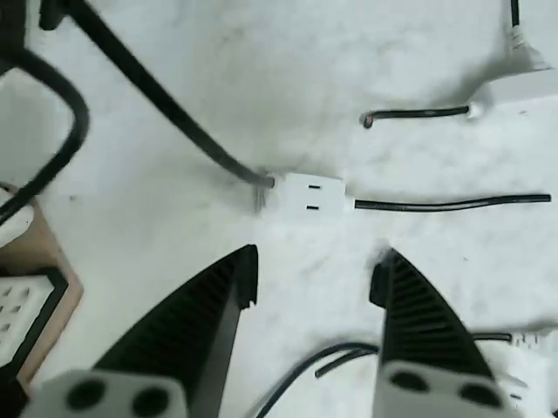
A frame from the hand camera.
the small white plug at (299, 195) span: 0.05m.
